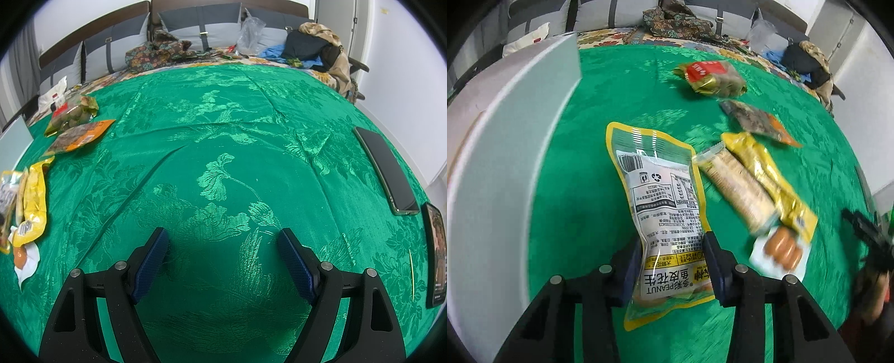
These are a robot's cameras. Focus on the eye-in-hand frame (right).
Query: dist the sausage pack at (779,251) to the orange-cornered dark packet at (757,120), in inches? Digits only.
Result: 6.8
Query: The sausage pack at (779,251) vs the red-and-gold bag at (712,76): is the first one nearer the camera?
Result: yes
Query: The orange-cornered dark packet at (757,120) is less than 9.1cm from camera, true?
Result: no
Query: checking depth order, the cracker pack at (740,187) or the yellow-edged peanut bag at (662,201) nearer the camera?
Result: yellow-edged peanut bag
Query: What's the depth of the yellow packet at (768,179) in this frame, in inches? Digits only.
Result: 6.2
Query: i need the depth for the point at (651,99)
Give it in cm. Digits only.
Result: 21.1
